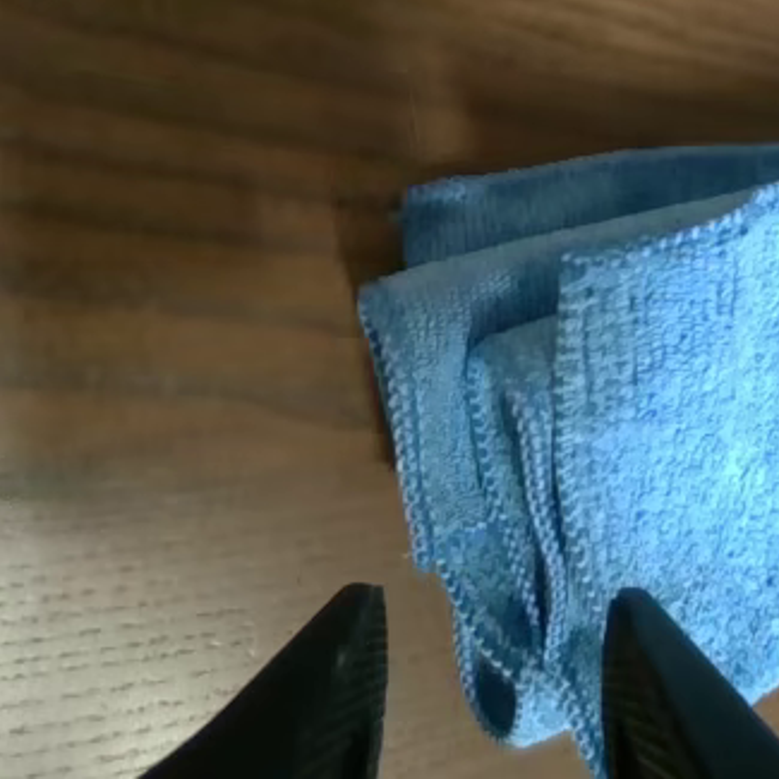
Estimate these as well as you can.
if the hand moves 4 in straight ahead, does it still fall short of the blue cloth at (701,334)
No
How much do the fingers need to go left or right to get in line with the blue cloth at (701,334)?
Right 0.037 m
